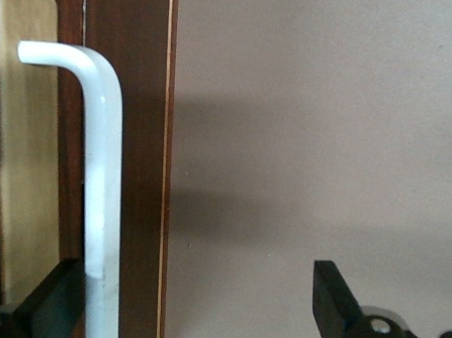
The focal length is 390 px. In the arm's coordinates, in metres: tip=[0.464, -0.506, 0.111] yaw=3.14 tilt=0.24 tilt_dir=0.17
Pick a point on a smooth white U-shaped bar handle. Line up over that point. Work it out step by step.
Smooth white U-shaped bar handle: at (92, 70)
Spot straight below the gripper: (247, 197)
Error right in the picture ≈ -0.020 m
Error up in the picture ≈ 0.087 m
Picture right, in the arm's axes = (cos(yaw), sin(yaw)) = (cos(3.14), sin(3.14)) = (-1.000, 0.002)
Picture up, in the arm's axes = (-sin(yaw), cos(yaw)) = (-0.002, -1.000)
Move = error right × picture right + error up × picture up = -0.020 × (-1.000, 0.002) + 0.087 × (-0.002, -1.000) = (0.020, -0.087) m
Target = tip + move = (0.464, -0.506) + (0.020, -0.087) = (0.484, -0.593) m
Distance to move = √(0.020² + (-0.087)²) = 0.089 m
Already lined up (within 0.02 m)? 0.089 ≥ 0.02, so no
